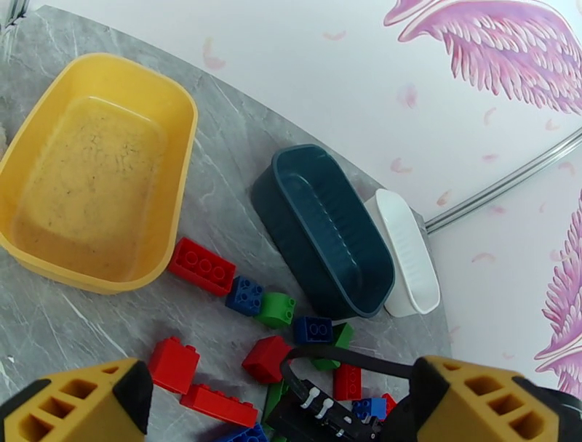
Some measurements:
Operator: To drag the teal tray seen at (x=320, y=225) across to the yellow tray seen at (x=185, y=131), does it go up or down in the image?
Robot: Up
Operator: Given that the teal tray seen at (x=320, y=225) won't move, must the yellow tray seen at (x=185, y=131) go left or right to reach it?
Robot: Right
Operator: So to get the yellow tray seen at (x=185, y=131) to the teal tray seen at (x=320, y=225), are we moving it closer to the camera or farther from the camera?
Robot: Farther
